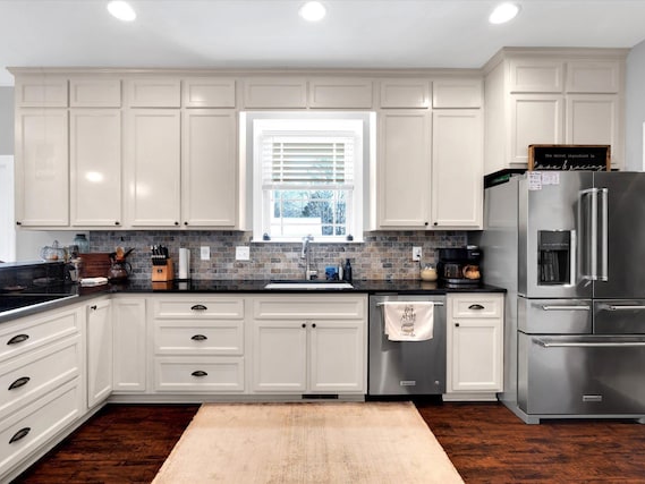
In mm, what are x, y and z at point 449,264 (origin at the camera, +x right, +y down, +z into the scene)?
(1085, 194, 3359)

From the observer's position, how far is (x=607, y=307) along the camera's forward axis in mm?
2748

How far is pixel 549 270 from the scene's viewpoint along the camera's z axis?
2.78 m

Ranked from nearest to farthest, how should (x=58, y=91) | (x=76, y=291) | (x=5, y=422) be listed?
(x=5, y=422) < (x=76, y=291) < (x=58, y=91)

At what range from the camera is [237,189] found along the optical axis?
320 cm

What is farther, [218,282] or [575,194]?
[218,282]

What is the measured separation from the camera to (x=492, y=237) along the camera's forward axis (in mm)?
3185

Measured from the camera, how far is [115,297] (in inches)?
113

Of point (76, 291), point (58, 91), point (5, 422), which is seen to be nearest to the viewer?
point (5, 422)

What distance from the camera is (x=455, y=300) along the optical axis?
302 cm

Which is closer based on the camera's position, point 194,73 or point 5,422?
point 5,422

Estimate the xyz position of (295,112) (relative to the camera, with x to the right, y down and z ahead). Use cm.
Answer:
(-24, -112, 334)

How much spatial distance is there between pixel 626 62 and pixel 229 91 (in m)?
3.12

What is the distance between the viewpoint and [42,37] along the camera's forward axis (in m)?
2.71

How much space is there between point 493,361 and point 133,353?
9.03 ft

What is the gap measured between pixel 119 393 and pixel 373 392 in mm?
1944

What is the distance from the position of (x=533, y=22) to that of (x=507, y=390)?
2.63 meters

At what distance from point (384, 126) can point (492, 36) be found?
0.96 m

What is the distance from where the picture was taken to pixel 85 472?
6.90ft

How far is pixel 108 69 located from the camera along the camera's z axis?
10.3ft

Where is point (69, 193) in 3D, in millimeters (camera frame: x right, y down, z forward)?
(-2110, -407, 3140)

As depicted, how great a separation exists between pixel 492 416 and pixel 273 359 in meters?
1.66

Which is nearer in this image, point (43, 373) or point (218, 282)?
point (43, 373)
